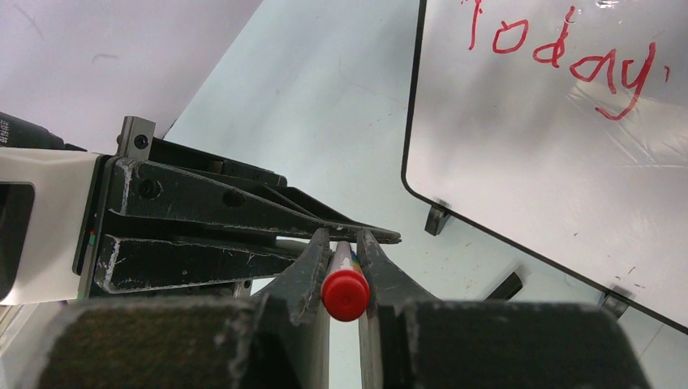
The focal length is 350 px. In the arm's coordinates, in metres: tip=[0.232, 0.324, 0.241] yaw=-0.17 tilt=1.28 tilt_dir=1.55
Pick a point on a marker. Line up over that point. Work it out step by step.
Marker: at (345, 284)
Where the gripper would land: (453, 286)
Gap right in the image: about 0.030 m (measured parallel to the ground, though from here the point appears left of the landing spot)
Gap up in the image: about -0.027 m
Image right, in the arm's axes = (cos(yaw), sin(yaw)) = (cos(-0.17), sin(-0.17)) = (0.986, -0.169)
Image up, in the arm's axes = (-sin(yaw), cos(yaw)) = (0.169, 0.986)
Move = gap right * image right + gap up * image up = 0.030 * (0.986, -0.169) + (-0.027) * (0.169, 0.986) = (0.025, -0.032) m
New position = tip + move = (0.232, 0.324) + (0.025, -0.032) = (0.257, 0.292) m
Length of the move = sqrt(0.025^2 + (-0.032)^2) = 0.041 m
Lined up before the move (within 0.02 m)? 0.041 >= 0.02, so no
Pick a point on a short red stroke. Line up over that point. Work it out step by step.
Short red stroke: at (522, 23)
Where the gripper would land: (453, 286)
Gap right in the image: about 0.089 m
Gap up in the image: about 0.142 m
Image right, in the arm's axes = (cos(yaw), sin(yaw)) = (cos(-0.17), sin(-0.17)) = (0.986, -0.169)
Image up, in the arm's axes = (-sin(yaw), cos(yaw)) = (0.169, 0.986)
Move = gap right * image right + gap up * image up = 0.089 * (0.986, -0.169) + 0.142 * (0.169, 0.986) = (0.112, 0.125) m
New position = tip + move = (0.232, 0.324) + (0.112, 0.125) = (0.344, 0.449) m
Length of the move = sqrt(0.112^2 + 0.125^2) = 0.168 m
Lined up before the move (within 0.02 m)? 0.168 >= 0.02, so no
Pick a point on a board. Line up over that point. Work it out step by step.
Board: at (545, 147)
Where the gripper would land: (453, 286)
Gap right in the image: about 0.092 m
Gap up in the image: about 0.082 m
Image right, in the arm's axes = (cos(yaw), sin(yaw)) = (cos(-0.17), sin(-0.17)) = (0.986, -0.169)
Image up, in the arm's axes = (-sin(yaw), cos(yaw)) = (0.169, 0.986)
Move = gap right * image right + gap up * image up = 0.092 * (0.986, -0.169) + 0.082 * (0.169, 0.986) = (0.105, 0.065) m
New position = tip + move = (0.232, 0.324) + (0.105, 0.065) = (0.337, 0.389) m
Length of the move = sqrt(0.105^2 + 0.065^2) = 0.123 m
Lined up before the move (within 0.02 m)? 0.123 >= 0.02, so no
